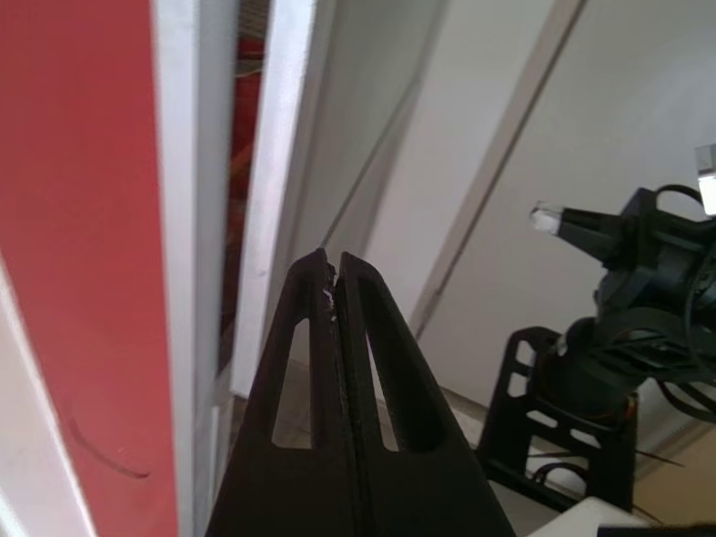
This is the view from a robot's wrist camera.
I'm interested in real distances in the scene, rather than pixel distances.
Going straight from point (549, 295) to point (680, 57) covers 488 millimetres.
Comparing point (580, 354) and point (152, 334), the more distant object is point (580, 354).
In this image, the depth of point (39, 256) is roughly 396 millimetres.
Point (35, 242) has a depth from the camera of 387 millimetres.
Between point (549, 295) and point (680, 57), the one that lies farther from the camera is point (549, 295).
